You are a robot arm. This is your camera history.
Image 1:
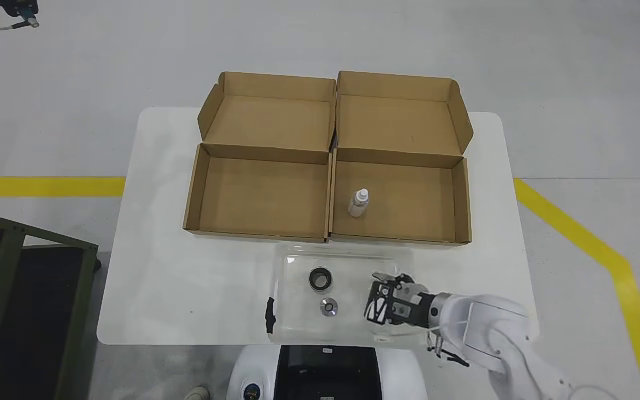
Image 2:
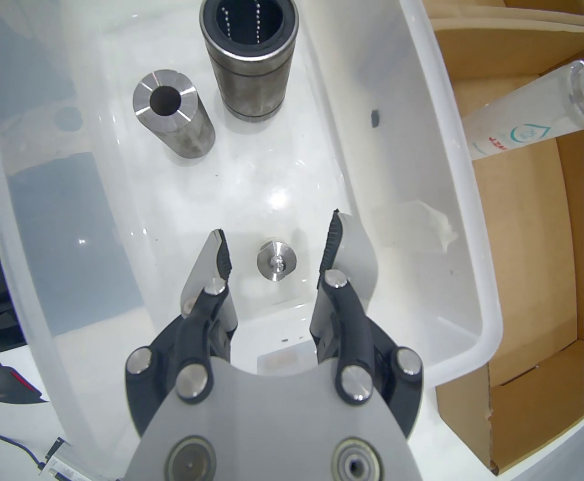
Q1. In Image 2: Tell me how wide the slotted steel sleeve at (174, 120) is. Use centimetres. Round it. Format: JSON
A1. {"value_cm": 4}

